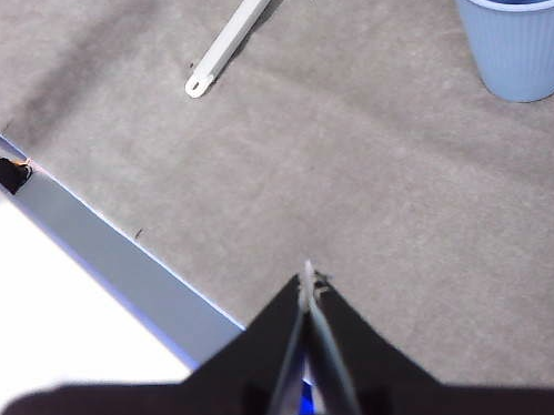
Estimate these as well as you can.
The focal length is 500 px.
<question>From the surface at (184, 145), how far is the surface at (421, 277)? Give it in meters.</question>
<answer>0.223</answer>
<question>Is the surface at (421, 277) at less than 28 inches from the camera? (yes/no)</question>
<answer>yes</answer>
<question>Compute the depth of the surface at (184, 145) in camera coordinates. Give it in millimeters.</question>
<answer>422</answer>
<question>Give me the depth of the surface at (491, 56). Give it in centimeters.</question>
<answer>28.2</answer>
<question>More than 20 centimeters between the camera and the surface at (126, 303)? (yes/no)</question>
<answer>yes</answer>
